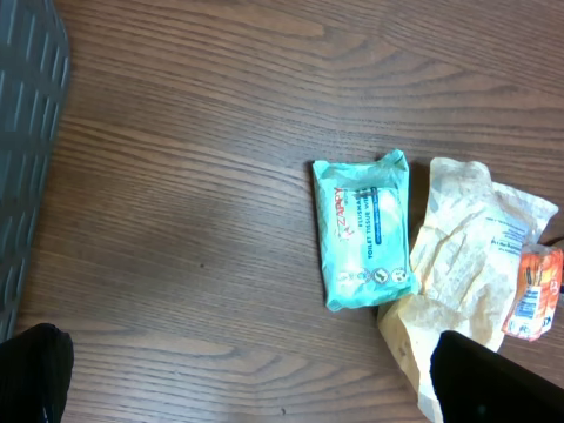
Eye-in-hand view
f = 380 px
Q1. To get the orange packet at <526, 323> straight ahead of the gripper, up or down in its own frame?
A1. down

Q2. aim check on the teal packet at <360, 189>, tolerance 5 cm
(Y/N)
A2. N

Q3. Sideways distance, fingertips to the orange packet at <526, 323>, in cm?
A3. 23.0 cm to the right

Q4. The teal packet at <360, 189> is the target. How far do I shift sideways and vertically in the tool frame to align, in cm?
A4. 8.9 cm to the right; 4.6 cm down

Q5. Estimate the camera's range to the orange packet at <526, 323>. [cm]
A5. approx. 31.2 cm

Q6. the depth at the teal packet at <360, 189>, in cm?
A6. approx. 30.6 cm

